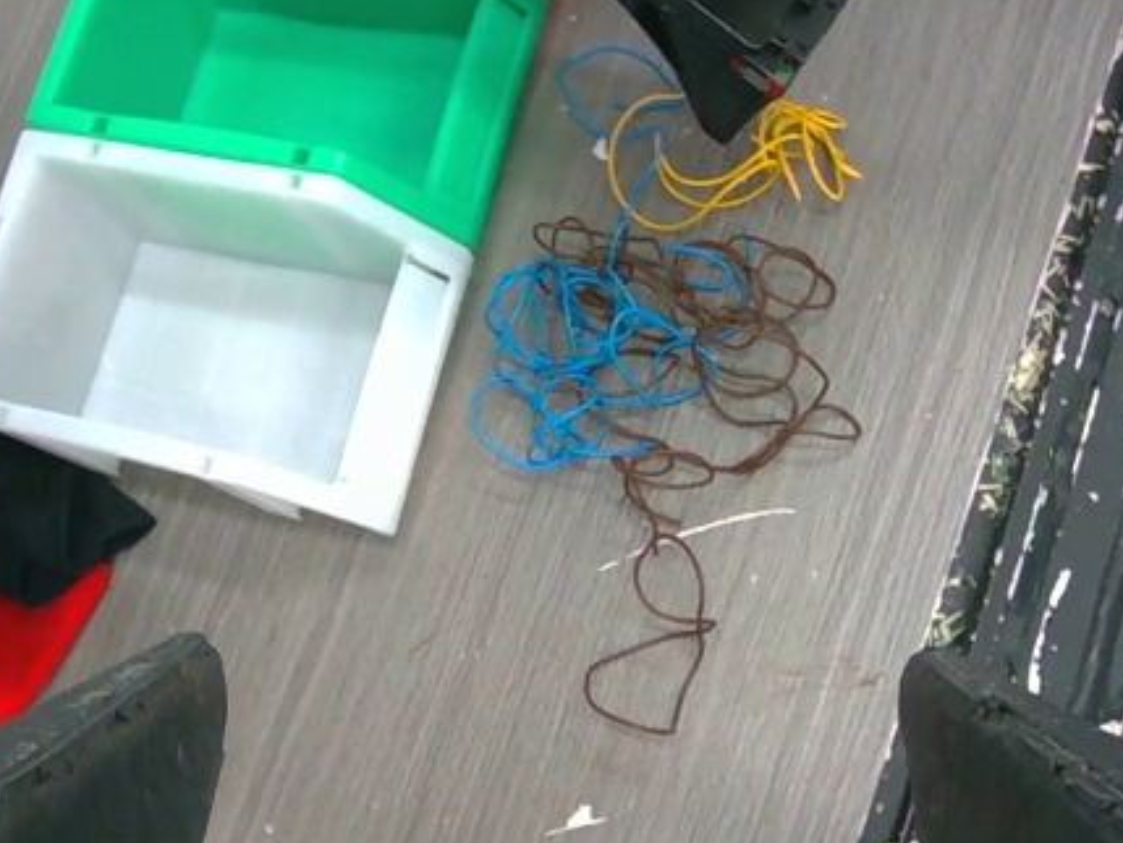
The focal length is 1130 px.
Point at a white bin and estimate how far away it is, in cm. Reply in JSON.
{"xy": [202, 331], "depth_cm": 50.4}
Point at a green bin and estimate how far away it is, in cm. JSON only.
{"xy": [302, 24], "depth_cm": 52.6}
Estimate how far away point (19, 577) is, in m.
0.47
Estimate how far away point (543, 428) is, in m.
0.47
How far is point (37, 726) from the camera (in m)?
0.11
